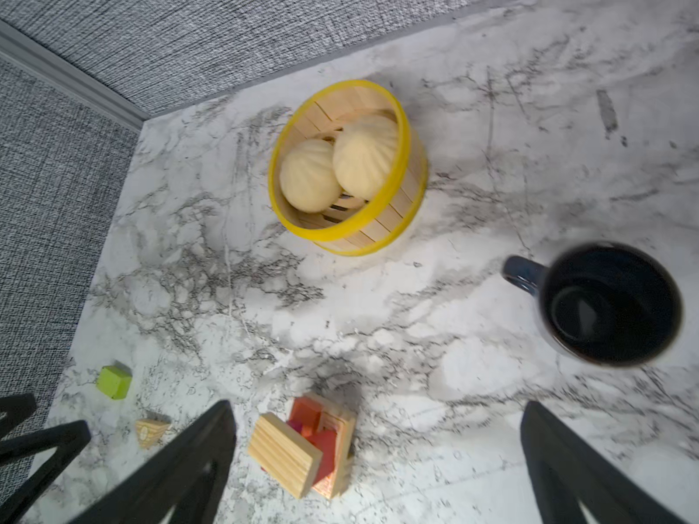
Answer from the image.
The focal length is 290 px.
**how much do we shift the wrist sideways to center the fingers on the dark mug @ (607, 304)**
From here, 6.6 inches right.

**Robot, how far forward along the approach axis is the dark mug @ (607, 304) from your fingertips?**
About 4.3 inches.

